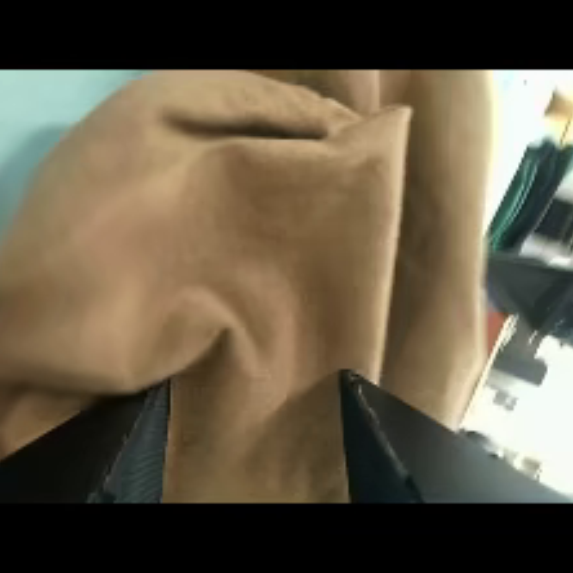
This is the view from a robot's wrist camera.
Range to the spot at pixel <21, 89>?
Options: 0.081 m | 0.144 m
0.144 m
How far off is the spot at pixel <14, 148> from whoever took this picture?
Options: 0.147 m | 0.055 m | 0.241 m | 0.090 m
0.147 m
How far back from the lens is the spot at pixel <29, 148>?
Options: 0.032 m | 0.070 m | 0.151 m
0.151 m
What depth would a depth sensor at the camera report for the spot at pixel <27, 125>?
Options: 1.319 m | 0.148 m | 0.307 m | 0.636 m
0.148 m
